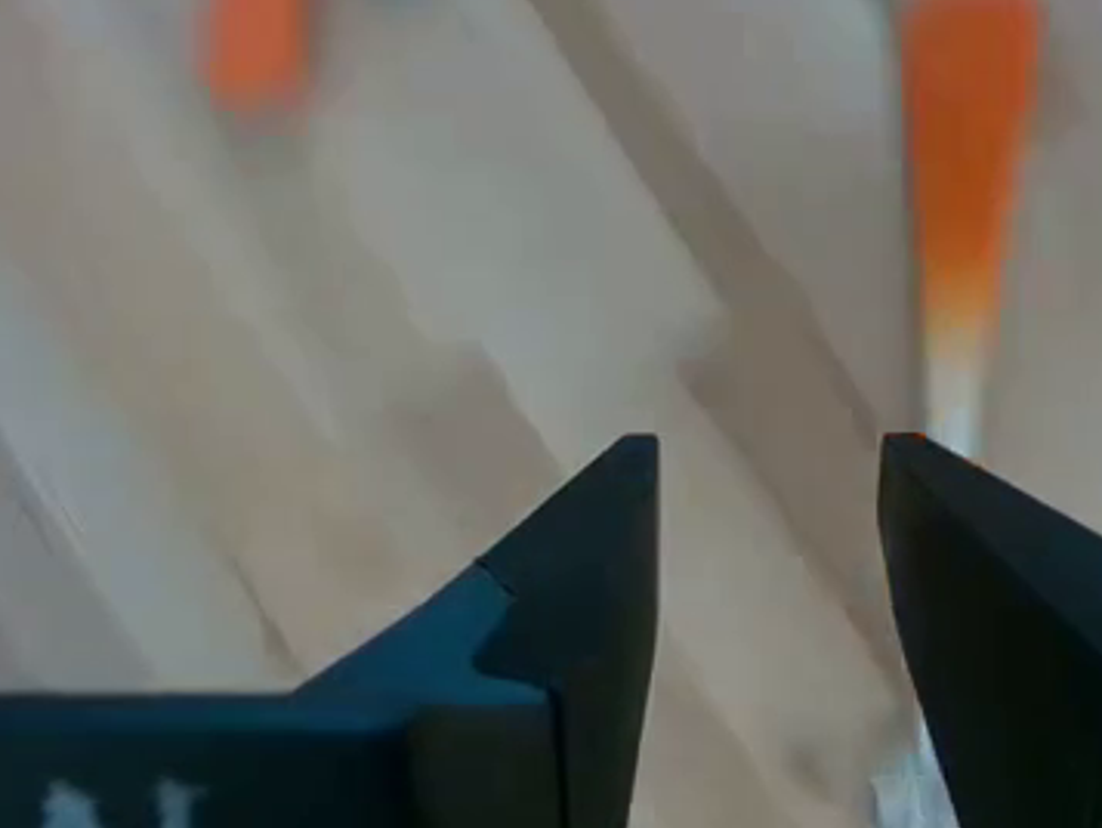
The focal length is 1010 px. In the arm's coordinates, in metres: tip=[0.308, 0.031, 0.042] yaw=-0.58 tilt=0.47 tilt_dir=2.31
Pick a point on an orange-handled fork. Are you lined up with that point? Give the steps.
Orange-handled fork: pixel (964, 168)
Where the gripper would land: (907, 368)
Error right in the image ≈ 0.007 m
Error up in the image ≈ 0.030 m
Image right, in the arm's axes = (cos(yaw), sin(yaw)) = (cos(-0.58), sin(-0.58)) = (0.836, -0.548)
Image up, in the arm's axes = (-sin(yaw), cos(yaw)) = (0.548, 0.836)
Move = error right × image right + error up × image up = 0.007 × (0.836, -0.548) + 0.030 × (0.548, 0.836) = (0.022, 0.021) m
Goal = tip + move = (0.308, 0.031) + (0.022, 0.021) = (0.330, 0.052) m
Distance to move = √(0.022² + 0.021²) = 0.030 m
Lined up (within 0.02 m)? 0.030 ≥ 0.02, so no
